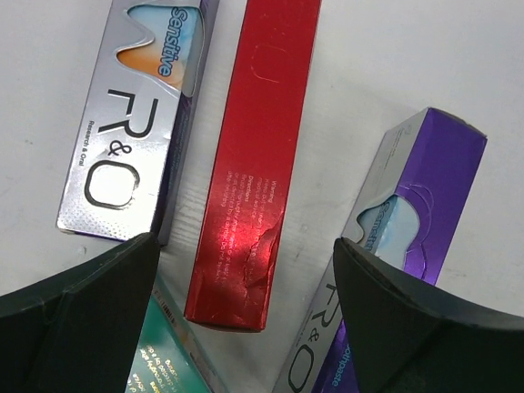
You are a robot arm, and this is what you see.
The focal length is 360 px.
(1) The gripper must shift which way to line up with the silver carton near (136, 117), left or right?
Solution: Left
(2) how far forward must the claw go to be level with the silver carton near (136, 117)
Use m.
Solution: 0.067 metres
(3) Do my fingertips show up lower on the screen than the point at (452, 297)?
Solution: No
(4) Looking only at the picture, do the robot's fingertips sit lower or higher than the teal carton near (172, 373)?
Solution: Higher
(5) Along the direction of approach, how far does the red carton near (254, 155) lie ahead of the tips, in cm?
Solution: 5.1 centimetres
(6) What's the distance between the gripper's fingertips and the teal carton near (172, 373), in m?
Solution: 0.071 metres
